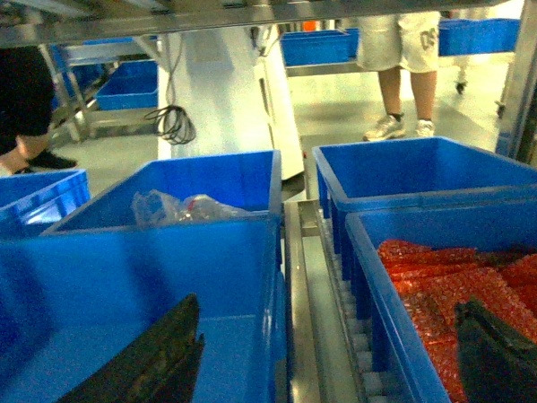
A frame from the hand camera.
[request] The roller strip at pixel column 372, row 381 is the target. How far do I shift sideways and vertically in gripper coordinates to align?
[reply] It's 8.7 centimeters right and 32.7 centimeters down.
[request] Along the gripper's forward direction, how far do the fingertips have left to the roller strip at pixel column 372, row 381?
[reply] 21.3 centimeters ahead.
